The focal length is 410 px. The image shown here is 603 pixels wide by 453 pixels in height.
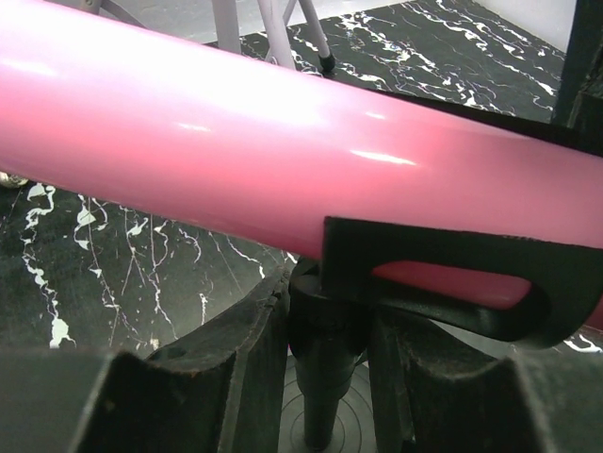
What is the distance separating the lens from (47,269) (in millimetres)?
332

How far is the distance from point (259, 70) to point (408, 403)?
64 millimetres

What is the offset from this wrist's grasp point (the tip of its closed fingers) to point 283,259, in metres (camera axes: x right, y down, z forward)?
(-0.024, 0.008, 0.190)

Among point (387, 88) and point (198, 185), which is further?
point (387, 88)

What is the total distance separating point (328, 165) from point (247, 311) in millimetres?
51

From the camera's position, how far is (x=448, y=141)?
6.6 centimetres

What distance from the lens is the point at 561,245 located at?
6.5 cm

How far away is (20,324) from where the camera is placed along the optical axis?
301 millimetres

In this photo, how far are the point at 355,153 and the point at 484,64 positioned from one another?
590 millimetres

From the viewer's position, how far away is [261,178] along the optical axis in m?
0.067

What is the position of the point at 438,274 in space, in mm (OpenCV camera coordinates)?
(23, 8, 66)

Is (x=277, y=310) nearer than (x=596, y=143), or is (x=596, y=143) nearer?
(x=596, y=143)

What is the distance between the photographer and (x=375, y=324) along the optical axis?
11.1 centimetres

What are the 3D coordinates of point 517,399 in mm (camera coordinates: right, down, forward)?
(20, 16, 36)

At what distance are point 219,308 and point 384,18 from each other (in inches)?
21.51

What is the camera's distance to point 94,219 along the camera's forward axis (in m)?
0.365

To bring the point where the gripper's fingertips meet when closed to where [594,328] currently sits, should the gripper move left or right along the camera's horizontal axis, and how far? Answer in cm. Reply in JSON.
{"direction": "right", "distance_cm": 5.0}

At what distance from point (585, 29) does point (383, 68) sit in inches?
19.51

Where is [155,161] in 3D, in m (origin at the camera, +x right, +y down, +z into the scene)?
(-0.024, -0.011, 0.069)

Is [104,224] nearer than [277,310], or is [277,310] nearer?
[277,310]

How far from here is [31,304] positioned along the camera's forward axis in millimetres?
312

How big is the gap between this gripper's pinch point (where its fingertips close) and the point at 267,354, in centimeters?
5.2

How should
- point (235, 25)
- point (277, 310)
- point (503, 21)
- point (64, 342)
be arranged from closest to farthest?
point (277, 310)
point (64, 342)
point (235, 25)
point (503, 21)

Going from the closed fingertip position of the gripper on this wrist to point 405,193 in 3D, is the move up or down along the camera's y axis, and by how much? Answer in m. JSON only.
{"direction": "up", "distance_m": 0.024}

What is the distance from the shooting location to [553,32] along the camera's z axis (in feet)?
2.076

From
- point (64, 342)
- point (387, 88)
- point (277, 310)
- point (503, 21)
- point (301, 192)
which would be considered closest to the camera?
point (301, 192)

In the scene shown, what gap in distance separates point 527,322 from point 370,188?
38mm
